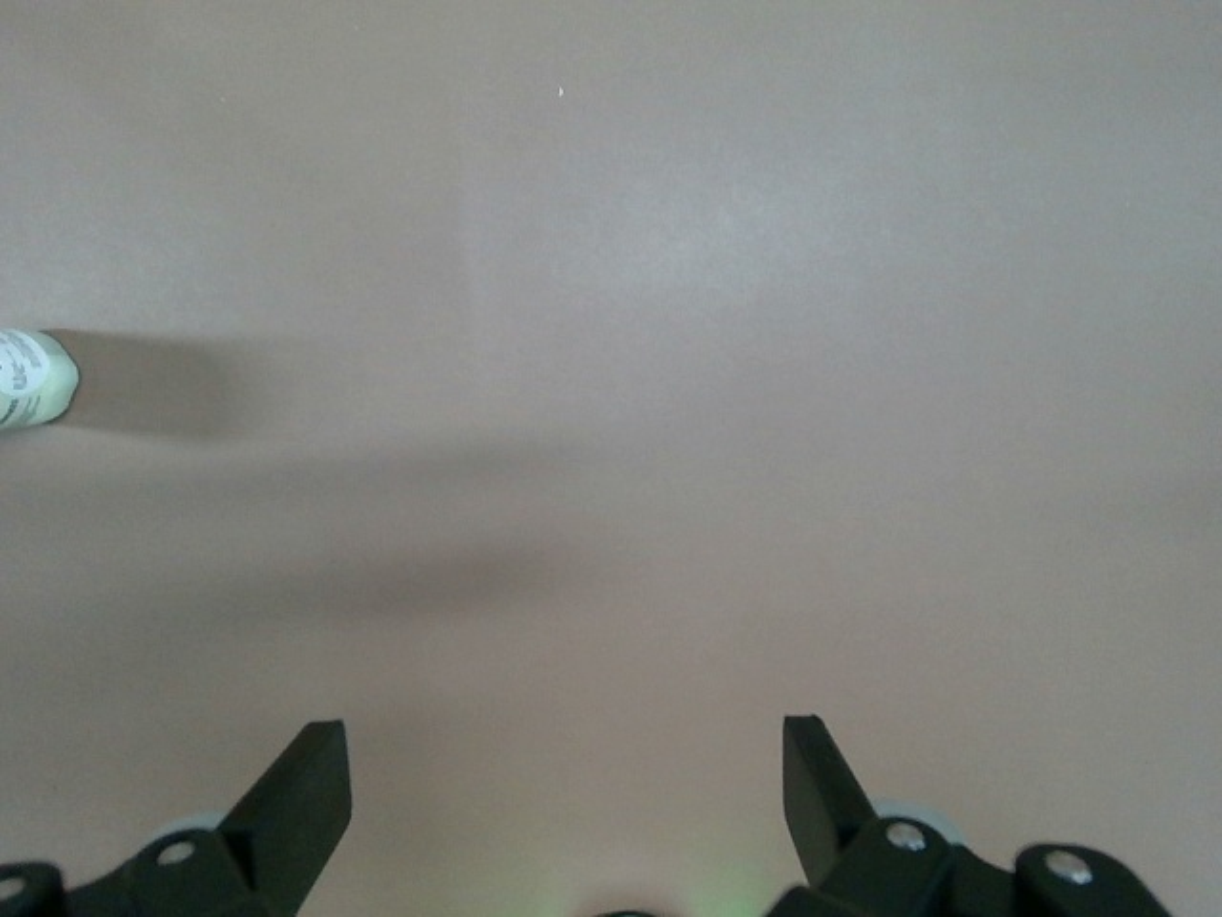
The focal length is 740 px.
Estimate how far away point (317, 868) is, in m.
0.14
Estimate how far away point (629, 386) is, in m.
0.59
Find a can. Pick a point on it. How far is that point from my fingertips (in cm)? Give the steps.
Where the fingertips would meet: pixel (566, 730), depth ≈ 16.4 cm
Can: pixel (29, 379), depth ≈ 51.0 cm
Forward = object depth - fingertip depth = 51.0 - 16.4 = 34.6 cm
Right of the fingertips ≈ -39.7 cm
Down from the fingertips ≈ -11.7 cm
Straight-line distance = √(forward² + right² + down²) = √(34.6² + (-39.7)² + (-11.7)²) = 53.9 cm
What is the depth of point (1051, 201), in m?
0.58
